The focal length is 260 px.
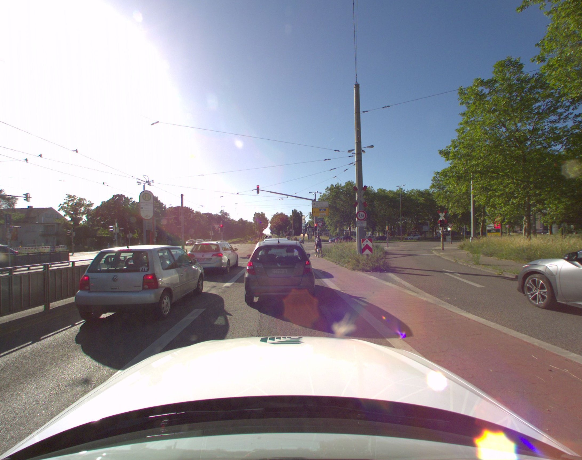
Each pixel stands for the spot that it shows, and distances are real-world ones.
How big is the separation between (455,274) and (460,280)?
1.63 meters

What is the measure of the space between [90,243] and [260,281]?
71718mm

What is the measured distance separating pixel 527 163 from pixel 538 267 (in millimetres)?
20714

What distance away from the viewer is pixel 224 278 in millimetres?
10008

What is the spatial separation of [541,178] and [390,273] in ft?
53.8

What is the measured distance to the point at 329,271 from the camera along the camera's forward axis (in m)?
12.3

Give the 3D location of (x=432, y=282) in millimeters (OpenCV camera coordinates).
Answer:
(4774, 1775, 9037)

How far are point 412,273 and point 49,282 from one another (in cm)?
1200

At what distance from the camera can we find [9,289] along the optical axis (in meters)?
4.57

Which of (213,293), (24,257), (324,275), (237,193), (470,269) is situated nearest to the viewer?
(213,293)

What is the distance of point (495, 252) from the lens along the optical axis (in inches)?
683

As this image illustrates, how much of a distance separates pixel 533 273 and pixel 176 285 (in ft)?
26.1

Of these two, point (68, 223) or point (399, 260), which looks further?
point (68, 223)

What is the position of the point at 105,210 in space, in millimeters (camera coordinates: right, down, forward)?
(-44663, -4596, 60032)

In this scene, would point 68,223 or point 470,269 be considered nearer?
point 470,269

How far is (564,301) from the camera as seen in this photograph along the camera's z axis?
5.36 m

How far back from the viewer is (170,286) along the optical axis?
205 inches

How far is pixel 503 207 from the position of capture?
23.1m

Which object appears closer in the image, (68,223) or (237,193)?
(237,193)

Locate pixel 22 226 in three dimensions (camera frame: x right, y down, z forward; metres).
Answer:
(-66.88, -0.95, 61.15)

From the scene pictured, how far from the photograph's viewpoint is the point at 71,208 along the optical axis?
5852cm

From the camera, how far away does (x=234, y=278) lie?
9.82 m

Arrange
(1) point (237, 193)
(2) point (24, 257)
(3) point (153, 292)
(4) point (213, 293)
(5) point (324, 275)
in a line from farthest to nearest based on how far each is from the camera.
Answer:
(1) point (237, 193)
(2) point (24, 257)
(5) point (324, 275)
(4) point (213, 293)
(3) point (153, 292)
